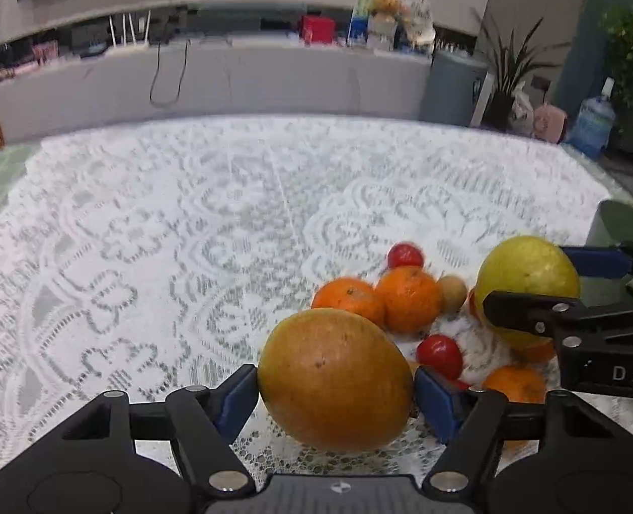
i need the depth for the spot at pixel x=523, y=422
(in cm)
8.2 centimetres.

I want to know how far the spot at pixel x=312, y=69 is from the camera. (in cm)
152.1 centimetres.

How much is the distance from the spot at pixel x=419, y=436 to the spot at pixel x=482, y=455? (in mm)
144 millimetres.

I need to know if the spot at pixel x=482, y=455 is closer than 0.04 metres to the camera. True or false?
False.

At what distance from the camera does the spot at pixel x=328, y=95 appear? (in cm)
161.9 centimetres.

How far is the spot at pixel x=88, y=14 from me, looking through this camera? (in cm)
125.8 centimetres.

